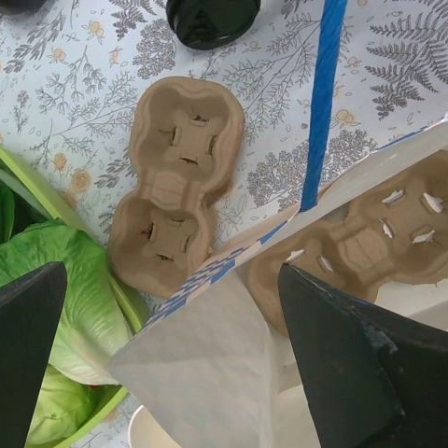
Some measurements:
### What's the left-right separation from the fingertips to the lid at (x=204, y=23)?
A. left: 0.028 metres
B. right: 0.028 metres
B. right: 0.028 metres

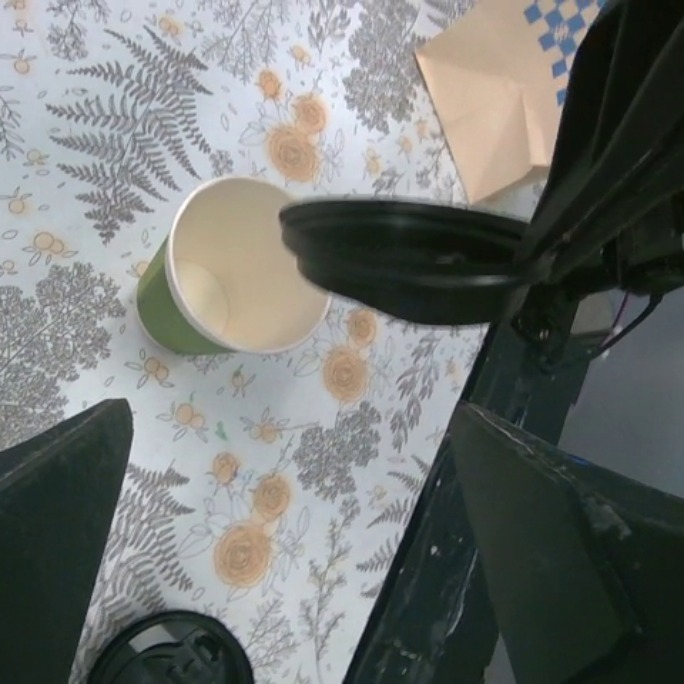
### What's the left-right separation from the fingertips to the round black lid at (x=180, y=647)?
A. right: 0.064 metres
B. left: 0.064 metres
B. left: 0.064 metres

